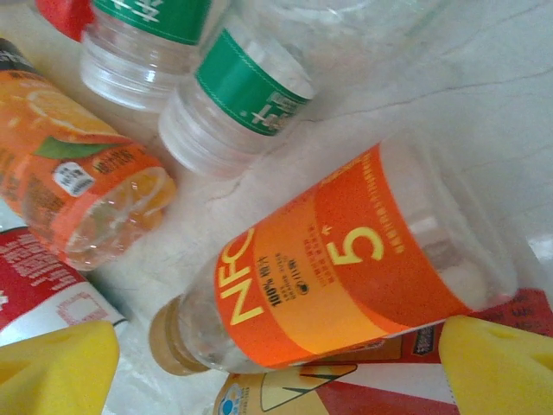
The left/right displacement of the orange NFC label at pixel 337,268 relative to the tool tip is 1.6cm right.
Looking down the gripper's axis, the fingertips are behind the orange NFC label at pixel 337,268 by 0.7cm.
